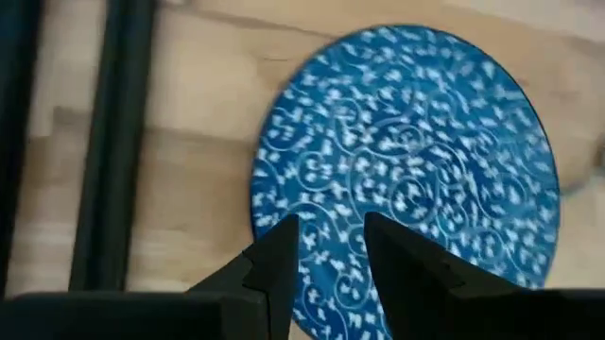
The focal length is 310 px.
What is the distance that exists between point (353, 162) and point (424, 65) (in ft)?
0.296

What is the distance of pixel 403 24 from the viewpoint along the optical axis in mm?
231

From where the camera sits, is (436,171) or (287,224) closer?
(287,224)

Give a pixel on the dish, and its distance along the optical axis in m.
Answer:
(416, 152), 0.217 m

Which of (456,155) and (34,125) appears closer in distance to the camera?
(34,125)

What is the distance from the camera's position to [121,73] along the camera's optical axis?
171 millimetres

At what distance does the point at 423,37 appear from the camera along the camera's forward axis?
0.219 meters

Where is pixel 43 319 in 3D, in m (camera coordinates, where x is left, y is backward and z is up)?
(0.030, -0.034, -0.017)

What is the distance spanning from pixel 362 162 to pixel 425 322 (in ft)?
0.493

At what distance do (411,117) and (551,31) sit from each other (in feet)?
0.558

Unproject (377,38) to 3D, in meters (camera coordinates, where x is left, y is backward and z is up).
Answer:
(-0.051, -0.215, 0.095)

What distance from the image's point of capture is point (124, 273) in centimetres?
17.2

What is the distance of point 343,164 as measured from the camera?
0.206 metres

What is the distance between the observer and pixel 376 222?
0.093 metres

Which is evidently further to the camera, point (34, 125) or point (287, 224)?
point (34, 125)

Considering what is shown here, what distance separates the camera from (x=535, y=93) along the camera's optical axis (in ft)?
0.846

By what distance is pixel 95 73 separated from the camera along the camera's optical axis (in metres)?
0.175

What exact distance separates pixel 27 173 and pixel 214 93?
111mm
